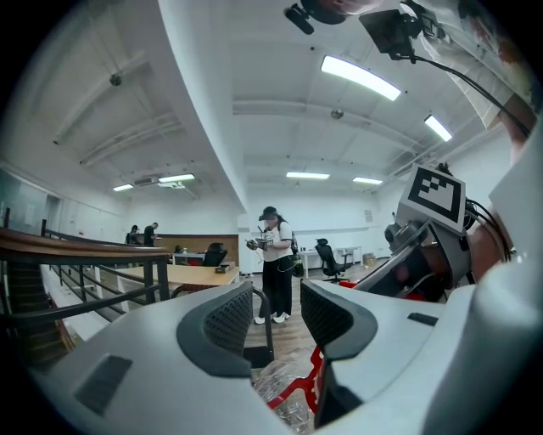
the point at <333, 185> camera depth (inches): 180.9
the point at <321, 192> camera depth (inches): 181.0
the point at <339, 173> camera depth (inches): 147.0
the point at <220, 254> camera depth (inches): 76.4
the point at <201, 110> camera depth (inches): 34.8
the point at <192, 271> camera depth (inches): 46.2
